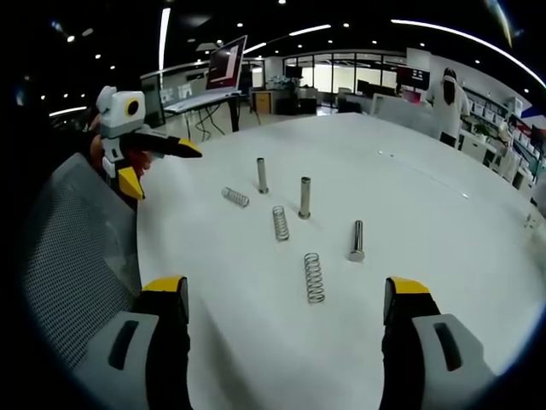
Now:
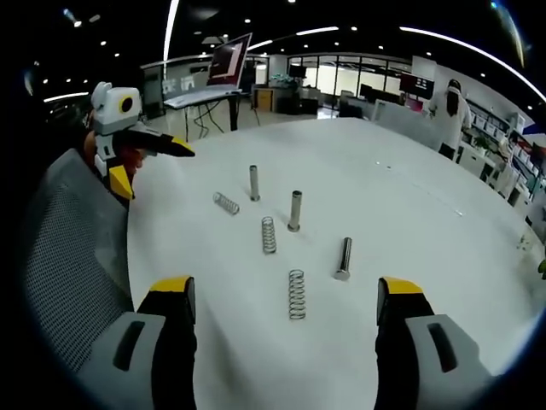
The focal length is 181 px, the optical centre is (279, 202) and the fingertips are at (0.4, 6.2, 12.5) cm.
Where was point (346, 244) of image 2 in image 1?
[357, 227]
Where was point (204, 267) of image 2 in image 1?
[216, 261]
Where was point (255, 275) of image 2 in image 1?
[269, 262]
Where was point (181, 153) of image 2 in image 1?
[188, 154]
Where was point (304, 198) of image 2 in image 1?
[312, 185]
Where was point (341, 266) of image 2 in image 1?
[355, 247]
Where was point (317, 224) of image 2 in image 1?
[327, 210]
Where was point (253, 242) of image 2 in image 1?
[265, 231]
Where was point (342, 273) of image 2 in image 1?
[357, 254]
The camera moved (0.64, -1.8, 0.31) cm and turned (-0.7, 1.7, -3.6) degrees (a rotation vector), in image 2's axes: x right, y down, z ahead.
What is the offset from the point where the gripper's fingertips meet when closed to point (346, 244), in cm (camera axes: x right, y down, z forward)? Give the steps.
In image 1: (357, 227)
Lens distortion: small
Without the rotation = (357, 227) rotated by (0.7, -1.7, 3.6) degrees = (349, 229)
Disparity in y = 229 - 244 = -15 px
Pixels from centre = 229 - 202 = 27 px
Depth = (focal length * move down - pixels from centre * move ahead) / disparity = (181 * (-1.8) - 27 * 0.31) / (-15) = (-325.8 - 8.37) / (-15) = -334.17 / (-15) = 22.3 cm
Right of the camera ≈ 8.7 cm
Down from the camera ≈ 5.5 cm
Offset = (right, down, depth) - fingertips = (8.7, 5.5, 22.3) - (0.4, 6.2, 12.5) = (8.3, -0.7, 9.8) cm
Would closing now pinch that exact spot? no
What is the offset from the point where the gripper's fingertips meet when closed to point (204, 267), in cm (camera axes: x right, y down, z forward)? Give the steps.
In image 1: (216, 261)
Lens distortion: too large to triangulate
Depth ≈ 18.9 cm
Right of the camera ≈ -8.8 cm
Down from the camera ≈ 7.6 cm
Offset = (right, down, depth) - fingertips = (-8.8, 7.6, 18.9) - (0.4, 6.2, 12.5) = (-9.2, 1.4, 6.4) cm
Would closing now pinch that exact spot? no
